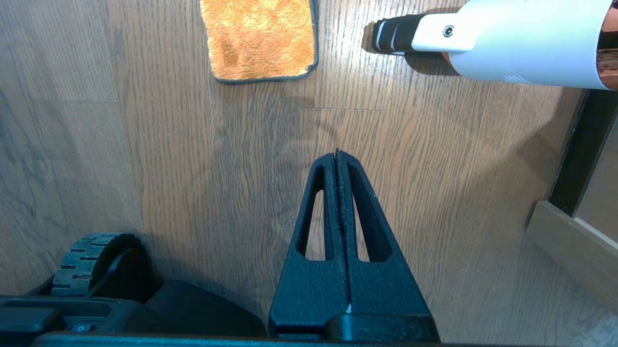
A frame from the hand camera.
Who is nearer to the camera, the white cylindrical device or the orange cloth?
white cylindrical device
